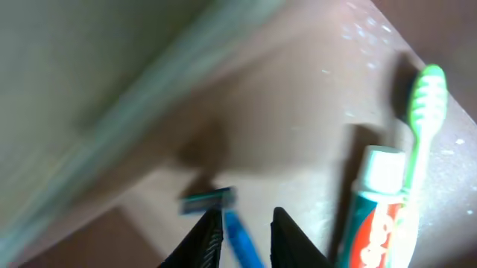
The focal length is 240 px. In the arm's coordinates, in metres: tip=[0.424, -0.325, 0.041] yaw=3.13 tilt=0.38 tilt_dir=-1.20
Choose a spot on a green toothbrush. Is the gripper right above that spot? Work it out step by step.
Green toothbrush: pixel (421, 111)
Spot straight below the gripper: (249, 185)
Offset right in the image: about 0.082 m
Offset up in the image: about 0.043 m
Image right, in the arm's axes = (cos(yaw), sin(yaw)) = (cos(3.13), sin(3.13)) = (-1.000, 0.012)
Image up, in the arm's axes = (-sin(yaw), cos(yaw)) = (-0.012, -1.000)
Move = offset right * image right + offset up * image up = 0.082 * (-1.000, 0.012) + 0.043 * (-0.012, -1.000) = (-0.083, -0.042) m
Goal = tip + move = (0.424, -0.325) + (-0.083, -0.042) = (0.341, -0.367) m
Distance to move = sqrt((-0.083)^2 + (-0.042)^2) = 0.093 m
Lined up (within 0.02 m)? 0.093 >= 0.02, so no
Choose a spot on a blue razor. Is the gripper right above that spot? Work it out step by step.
Blue razor: pixel (216, 201)
Spot straight below the gripper: (249, 185)
Offset right in the image: about -0.019 m
Offset up in the image: about -0.010 m
Image right, in the arm's axes = (cos(yaw), sin(yaw)) = (cos(3.13), sin(3.13)) = (-1.000, 0.012)
Image up, in the arm's axes = (-sin(yaw), cos(yaw)) = (-0.012, -1.000)
Move = offset right * image right + offset up * image up = -0.019 * (-1.000, 0.012) + (-0.010) * (-0.012, -1.000) = (0.019, 0.010) m
Goal = tip + move = (0.424, -0.325) + (0.019, 0.010) = (0.443, -0.315) m
Distance to move = sqrt(0.019^2 + 0.010^2) = 0.021 m
Lined up (within 0.02 m)? 0.021 >= 0.02, so no
